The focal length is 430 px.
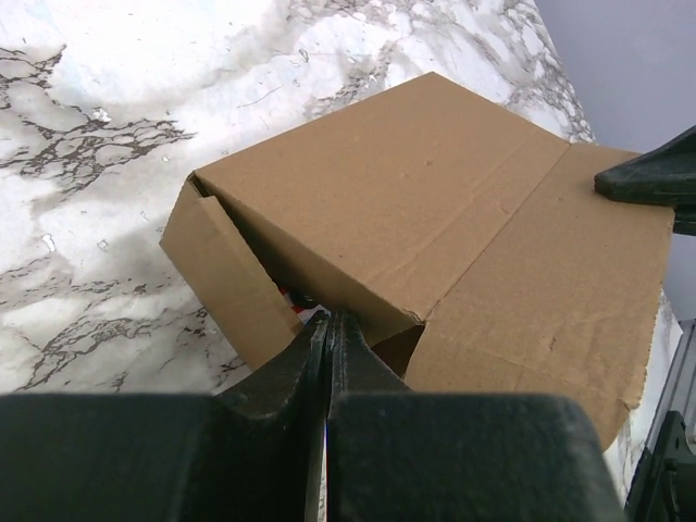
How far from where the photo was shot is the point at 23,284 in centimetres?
14.5

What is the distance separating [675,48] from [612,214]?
0.535 metres

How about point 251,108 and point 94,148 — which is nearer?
point 94,148

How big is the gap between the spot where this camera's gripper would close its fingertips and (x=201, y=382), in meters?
0.066

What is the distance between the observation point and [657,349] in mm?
504

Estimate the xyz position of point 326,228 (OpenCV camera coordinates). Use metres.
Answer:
(-0.008, -0.012, 0.135)

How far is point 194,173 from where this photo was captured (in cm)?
14.3

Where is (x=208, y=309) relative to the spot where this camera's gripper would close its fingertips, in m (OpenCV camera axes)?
(-0.053, -0.001, 0.028)

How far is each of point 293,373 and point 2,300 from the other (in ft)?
0.384

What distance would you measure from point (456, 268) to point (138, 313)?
122mm

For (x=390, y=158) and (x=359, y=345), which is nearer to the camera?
(x=359, y=345)

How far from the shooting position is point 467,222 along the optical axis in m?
0.146

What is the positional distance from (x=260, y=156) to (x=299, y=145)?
0.057ft

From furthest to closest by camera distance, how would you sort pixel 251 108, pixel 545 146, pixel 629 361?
pixel 251 108, pixel 545 146, pixel 629 361

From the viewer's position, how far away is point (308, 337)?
0.114m

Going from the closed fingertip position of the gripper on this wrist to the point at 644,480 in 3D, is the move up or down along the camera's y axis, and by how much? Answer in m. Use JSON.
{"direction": "down", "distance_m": 0.180}

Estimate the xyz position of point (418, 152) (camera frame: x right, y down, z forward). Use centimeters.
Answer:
(2.7, -4.7, 17.6)

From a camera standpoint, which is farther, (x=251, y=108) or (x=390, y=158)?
(x=251, y=108)

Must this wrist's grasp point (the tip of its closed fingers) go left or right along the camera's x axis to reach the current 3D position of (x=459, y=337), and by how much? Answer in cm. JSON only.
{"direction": "right", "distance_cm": 3.5}

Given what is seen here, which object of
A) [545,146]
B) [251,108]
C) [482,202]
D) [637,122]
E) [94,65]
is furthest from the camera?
[637,122]

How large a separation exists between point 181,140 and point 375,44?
0.184 meters

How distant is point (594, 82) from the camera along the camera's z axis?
582 mm

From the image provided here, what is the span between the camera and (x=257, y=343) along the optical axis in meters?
0.160

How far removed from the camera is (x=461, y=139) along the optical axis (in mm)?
192

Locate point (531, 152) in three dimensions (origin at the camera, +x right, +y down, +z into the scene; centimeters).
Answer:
(8.2, -5.2, 19.4)

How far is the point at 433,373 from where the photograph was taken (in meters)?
0.102

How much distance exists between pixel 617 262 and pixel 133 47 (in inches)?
8.54
